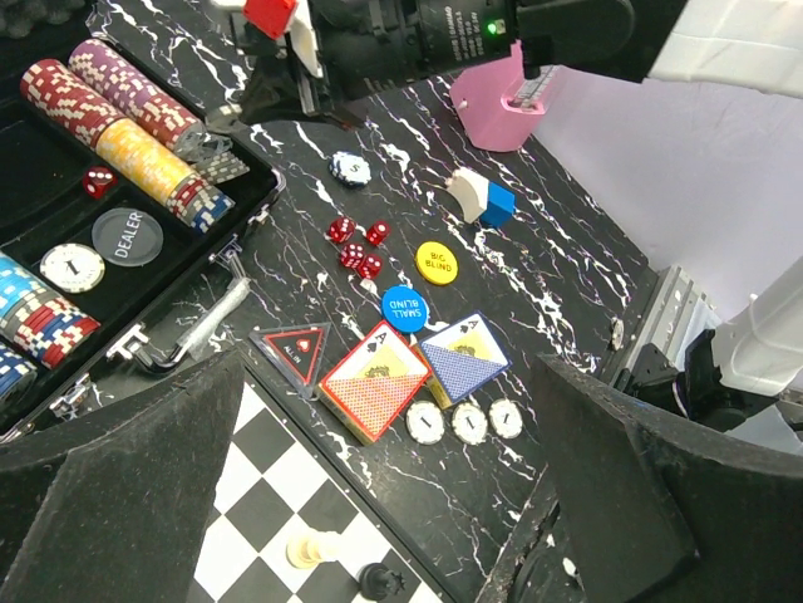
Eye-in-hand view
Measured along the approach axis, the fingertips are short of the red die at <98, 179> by 232mm.
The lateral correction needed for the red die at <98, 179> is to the left.
